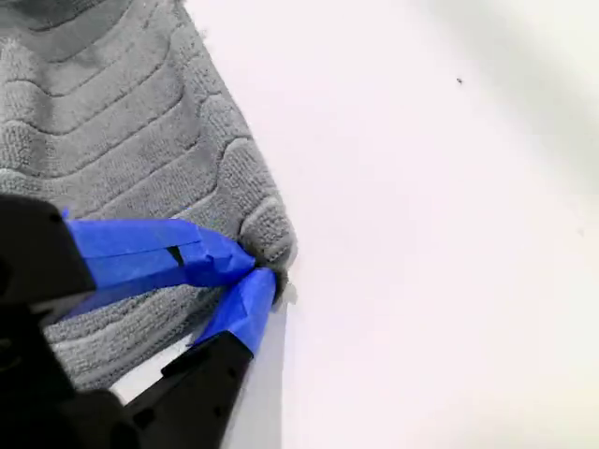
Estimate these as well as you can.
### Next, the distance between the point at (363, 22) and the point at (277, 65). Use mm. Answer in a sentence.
The segment joining the point at (363, 22) and the point at (277, 65) has a length of 39 mm.

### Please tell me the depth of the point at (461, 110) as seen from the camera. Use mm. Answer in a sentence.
The point at (461, 110) appears at a camera distance of 148 mm.

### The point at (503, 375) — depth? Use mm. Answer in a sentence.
From where the picture was taken, the point at (503, 375) is about 122 mm away.

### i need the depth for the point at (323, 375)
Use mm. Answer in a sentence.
The distance from the camera to the point at (323, 375) is 140 mm.

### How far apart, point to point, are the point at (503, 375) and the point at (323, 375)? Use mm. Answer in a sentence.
distance from the point at (503, 375) to the point at (323, 375) is roughly 54 mm

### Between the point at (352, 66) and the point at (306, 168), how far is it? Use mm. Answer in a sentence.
Taking depth into account, the point at (306, 168) and the point at (352, 66) are 46 mm apart.

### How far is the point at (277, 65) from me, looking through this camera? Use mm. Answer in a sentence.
The point at (277, 65) appears at a camera distance of 182 mm.

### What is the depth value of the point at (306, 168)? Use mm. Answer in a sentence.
In camera coordinates, the point at (306, 168) has a depth of 162 mm.

